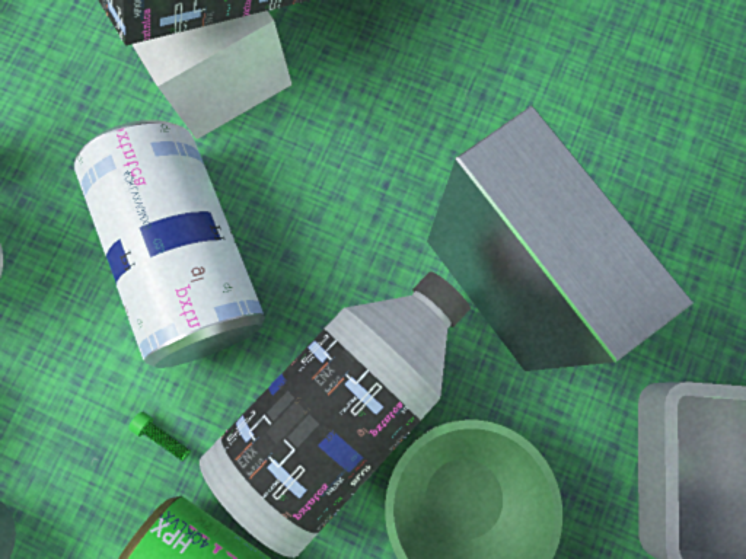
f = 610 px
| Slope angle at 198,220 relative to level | 45° |
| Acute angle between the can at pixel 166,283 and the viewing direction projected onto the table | 21° |
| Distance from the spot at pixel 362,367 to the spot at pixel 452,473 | 10 cm |
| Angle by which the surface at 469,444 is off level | 45° |
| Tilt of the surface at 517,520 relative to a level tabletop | 44° |
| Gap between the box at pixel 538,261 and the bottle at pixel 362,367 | 1 cm |
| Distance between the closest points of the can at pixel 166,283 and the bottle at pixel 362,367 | 3 cm |
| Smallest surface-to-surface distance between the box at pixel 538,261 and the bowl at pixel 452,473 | 4 cm |
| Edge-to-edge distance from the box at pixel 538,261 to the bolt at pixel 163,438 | 18 cm |
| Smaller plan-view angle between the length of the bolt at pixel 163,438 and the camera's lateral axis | 33° |
